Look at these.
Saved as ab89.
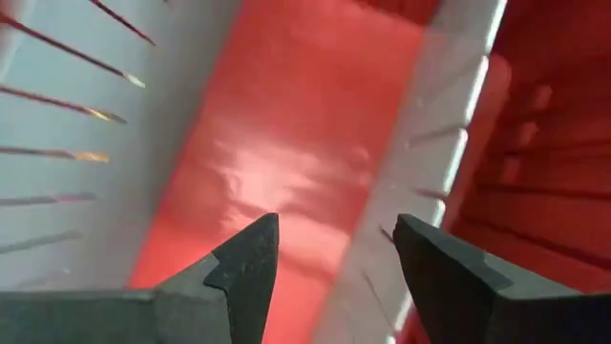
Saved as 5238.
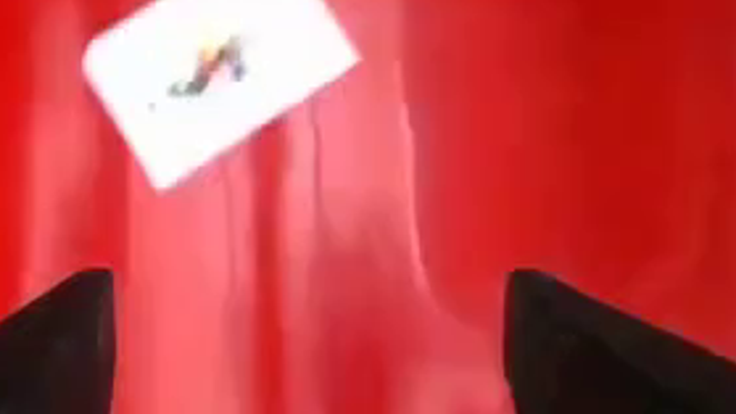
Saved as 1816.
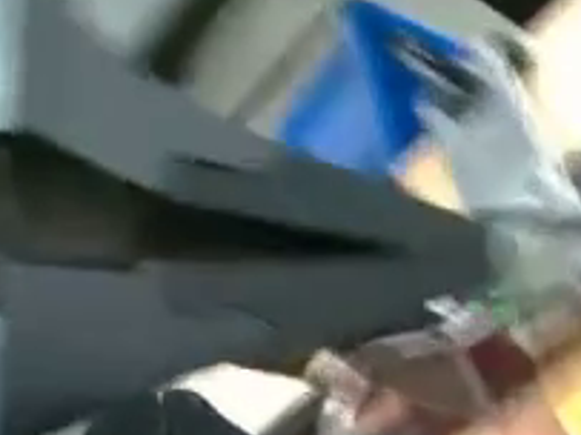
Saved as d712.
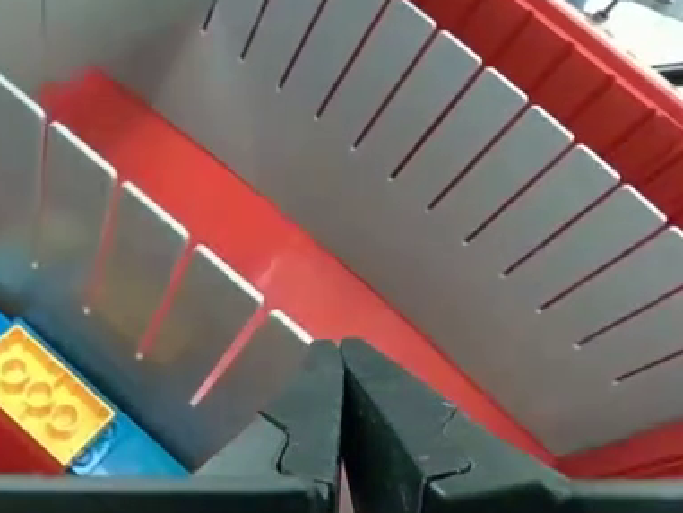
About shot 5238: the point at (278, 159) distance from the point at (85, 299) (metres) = 0.239
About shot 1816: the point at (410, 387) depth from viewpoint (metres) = 0.433
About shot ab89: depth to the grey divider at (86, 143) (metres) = 0.210
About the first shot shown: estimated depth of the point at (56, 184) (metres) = 0.200
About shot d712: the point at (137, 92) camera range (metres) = 0.431
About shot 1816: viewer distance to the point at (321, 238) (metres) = 0.130
